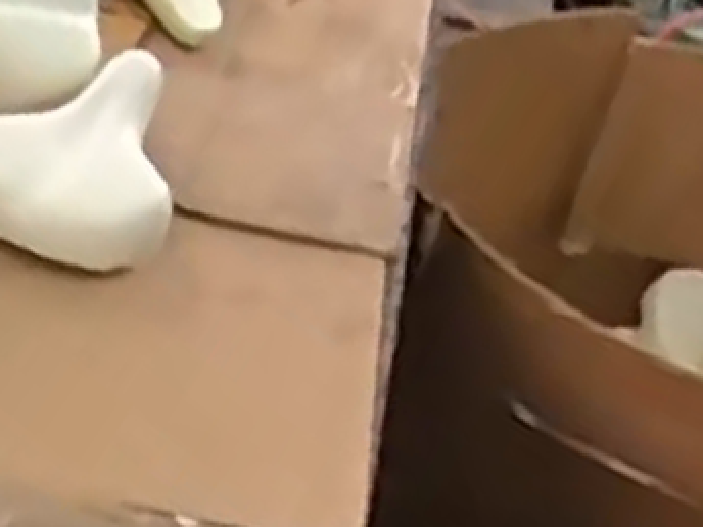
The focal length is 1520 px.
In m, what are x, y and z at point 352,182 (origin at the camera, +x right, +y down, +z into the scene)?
(0.000, -0.075, 1.424)

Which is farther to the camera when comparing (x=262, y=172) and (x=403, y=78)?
(x=403, y=78)

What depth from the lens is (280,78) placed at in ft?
5.327

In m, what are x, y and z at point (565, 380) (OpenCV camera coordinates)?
(0.200, 0.111, 1.486)

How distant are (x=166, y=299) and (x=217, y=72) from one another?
426 millimetres

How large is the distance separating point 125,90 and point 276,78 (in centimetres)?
30.9

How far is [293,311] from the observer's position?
1.266 metres

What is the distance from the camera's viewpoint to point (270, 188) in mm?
1391

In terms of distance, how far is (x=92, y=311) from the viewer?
1.217 meters

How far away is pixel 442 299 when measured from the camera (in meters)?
1.548

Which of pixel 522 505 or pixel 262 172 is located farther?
pixel 522 505

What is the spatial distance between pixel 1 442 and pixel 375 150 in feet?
1.753

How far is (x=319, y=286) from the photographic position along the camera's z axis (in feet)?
4.241

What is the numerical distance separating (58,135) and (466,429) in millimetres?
545

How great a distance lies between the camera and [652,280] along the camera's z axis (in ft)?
7.833

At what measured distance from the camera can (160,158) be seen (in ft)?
4.483

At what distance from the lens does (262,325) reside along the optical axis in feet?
4.096

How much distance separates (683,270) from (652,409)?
92.3 centimetres

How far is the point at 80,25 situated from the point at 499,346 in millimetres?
515

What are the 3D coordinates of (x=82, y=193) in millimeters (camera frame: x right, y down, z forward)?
(-226, -59, 1268)
